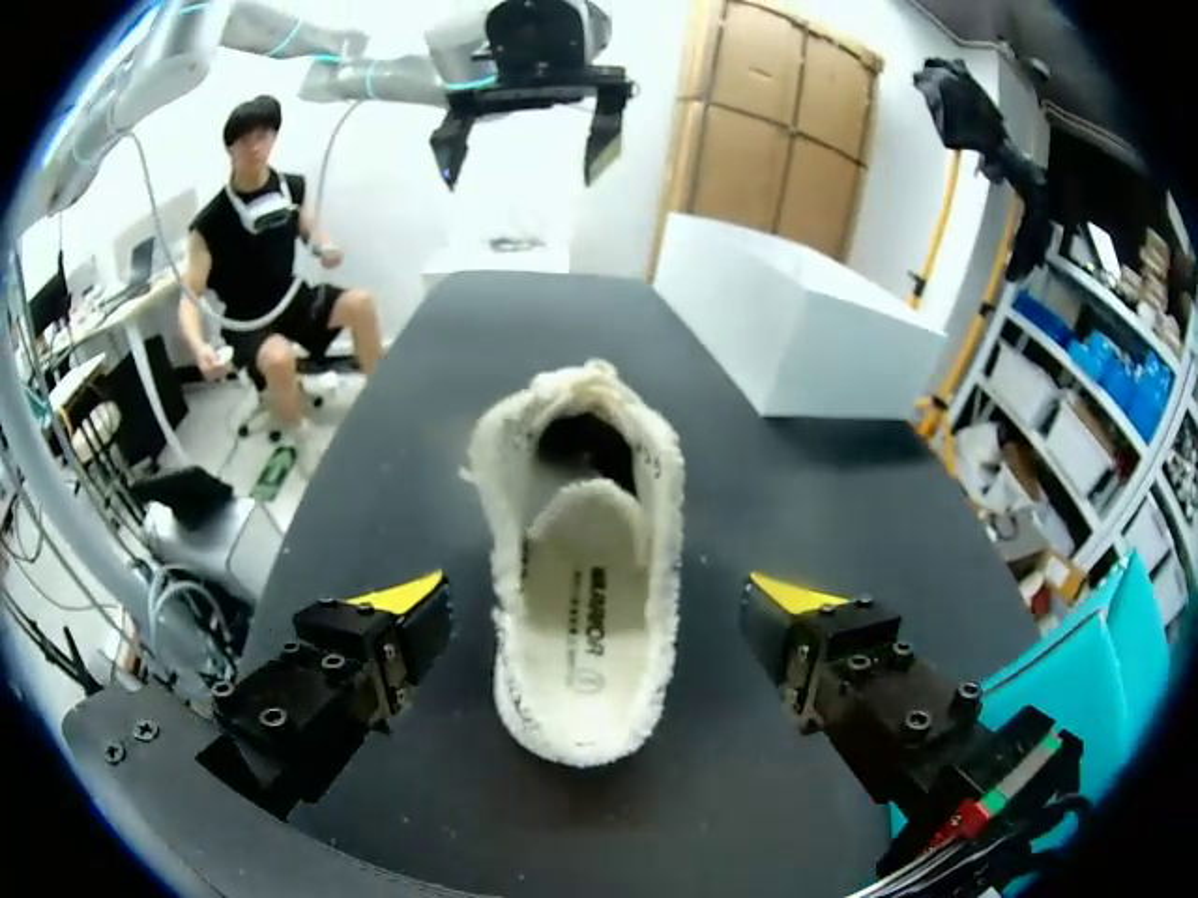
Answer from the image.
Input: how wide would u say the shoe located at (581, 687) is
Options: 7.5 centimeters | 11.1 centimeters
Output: 7.5 centimeters
